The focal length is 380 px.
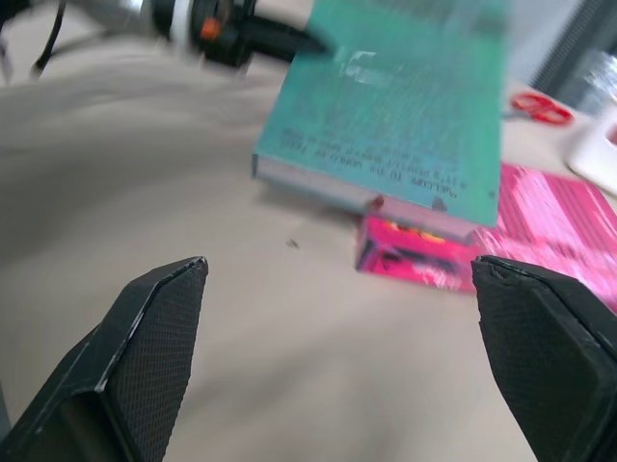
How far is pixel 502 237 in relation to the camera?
26.5 cm

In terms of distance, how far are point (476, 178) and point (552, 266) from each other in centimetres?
8.0

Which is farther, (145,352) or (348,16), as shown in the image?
(348,16)

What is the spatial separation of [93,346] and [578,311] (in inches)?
3.24

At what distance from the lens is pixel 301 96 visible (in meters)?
0.26

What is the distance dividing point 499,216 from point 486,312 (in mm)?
218

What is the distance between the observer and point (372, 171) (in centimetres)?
23.7

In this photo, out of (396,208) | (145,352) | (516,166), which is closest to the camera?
(145,352)

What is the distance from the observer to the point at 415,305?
0.809 ft

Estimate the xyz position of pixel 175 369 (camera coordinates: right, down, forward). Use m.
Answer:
(-0.027, 0.029, 0.079)

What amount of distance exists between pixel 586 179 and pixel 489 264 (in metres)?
0.39

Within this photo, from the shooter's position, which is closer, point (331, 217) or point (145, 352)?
point (145, 352)

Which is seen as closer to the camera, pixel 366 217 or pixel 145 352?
pixel 145 352

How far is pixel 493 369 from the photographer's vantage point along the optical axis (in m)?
0.09

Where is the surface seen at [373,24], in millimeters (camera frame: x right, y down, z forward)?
(56, -166, 306)

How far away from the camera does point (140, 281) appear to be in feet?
0.25

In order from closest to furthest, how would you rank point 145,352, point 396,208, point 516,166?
point 145,352, point 396,208, point 516,166

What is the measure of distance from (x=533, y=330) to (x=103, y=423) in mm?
76

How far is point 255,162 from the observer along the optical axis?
243mm

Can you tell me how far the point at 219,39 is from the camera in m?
0.28

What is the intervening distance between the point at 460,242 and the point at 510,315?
6.48 inches

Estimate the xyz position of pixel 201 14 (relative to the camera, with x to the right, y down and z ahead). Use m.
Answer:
(-0.073, -0.153, 0.268)

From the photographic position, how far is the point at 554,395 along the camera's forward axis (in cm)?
6.6
